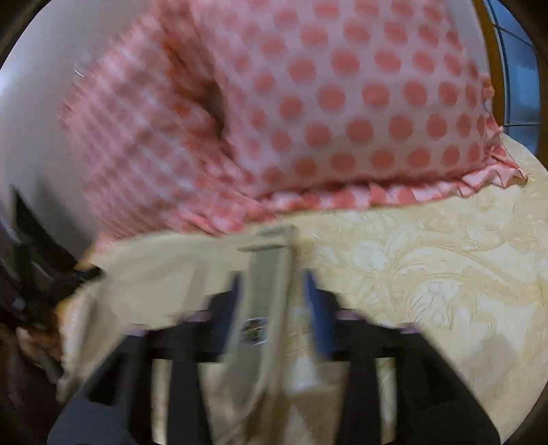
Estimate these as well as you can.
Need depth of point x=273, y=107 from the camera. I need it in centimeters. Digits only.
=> 20.5
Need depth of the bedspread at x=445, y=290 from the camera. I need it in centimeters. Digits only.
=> 12.3
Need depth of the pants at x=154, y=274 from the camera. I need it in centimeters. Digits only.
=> 23.6
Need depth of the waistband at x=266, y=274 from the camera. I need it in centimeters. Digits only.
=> 17.2
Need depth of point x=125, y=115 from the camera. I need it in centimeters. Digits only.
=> 26.8
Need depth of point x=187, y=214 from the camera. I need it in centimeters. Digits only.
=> 32.3
